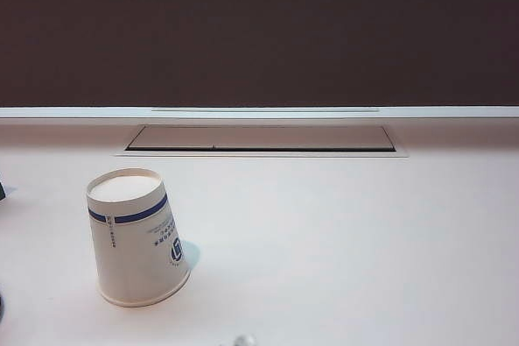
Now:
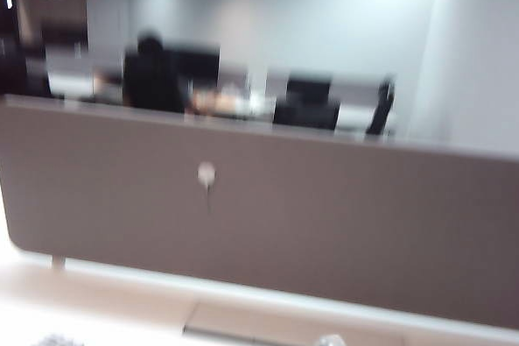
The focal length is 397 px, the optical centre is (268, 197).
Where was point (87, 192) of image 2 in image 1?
out of view
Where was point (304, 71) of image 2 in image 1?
out of view
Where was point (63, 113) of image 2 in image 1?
out of view
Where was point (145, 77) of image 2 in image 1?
out of view
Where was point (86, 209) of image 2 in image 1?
out of view
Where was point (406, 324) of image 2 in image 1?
[385, 115]
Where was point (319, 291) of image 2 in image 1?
[283, 89]
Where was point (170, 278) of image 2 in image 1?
[105, 107]
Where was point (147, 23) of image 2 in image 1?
out of view
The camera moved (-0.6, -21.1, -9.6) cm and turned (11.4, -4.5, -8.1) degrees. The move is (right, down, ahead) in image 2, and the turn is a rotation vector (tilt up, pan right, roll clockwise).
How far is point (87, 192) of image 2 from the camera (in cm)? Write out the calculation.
Same point in image 1: out of view, so can't triangulate
Estimated depth ≈ 75.0 cm
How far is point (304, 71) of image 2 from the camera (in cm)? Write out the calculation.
Same point in image 1: out of view, so can't triangulate
Estimated depth ≈ 414.8 cm
